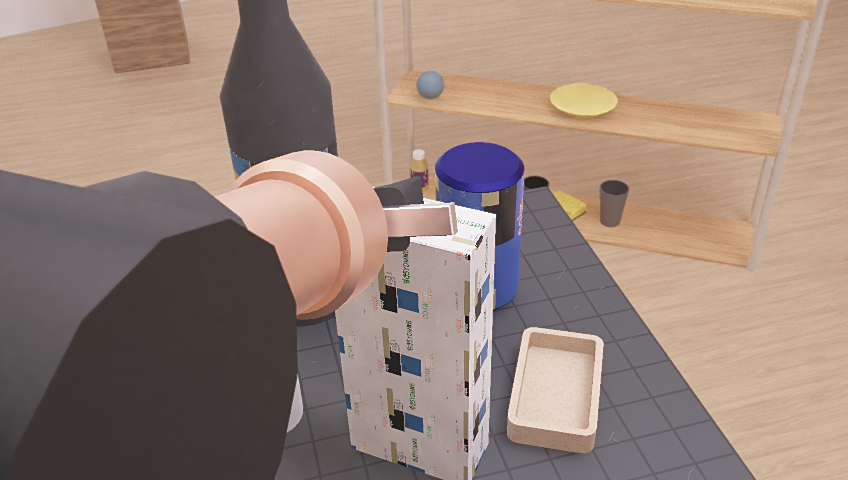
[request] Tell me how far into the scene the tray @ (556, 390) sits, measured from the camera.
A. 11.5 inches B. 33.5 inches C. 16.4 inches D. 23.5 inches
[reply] D.
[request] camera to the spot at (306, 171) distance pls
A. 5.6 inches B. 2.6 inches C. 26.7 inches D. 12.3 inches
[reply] D.
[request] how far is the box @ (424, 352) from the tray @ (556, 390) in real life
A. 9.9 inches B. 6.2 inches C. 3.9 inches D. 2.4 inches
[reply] B.
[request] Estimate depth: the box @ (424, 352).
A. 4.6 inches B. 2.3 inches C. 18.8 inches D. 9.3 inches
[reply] C.
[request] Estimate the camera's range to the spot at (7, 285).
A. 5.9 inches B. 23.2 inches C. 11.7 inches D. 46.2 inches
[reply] A.
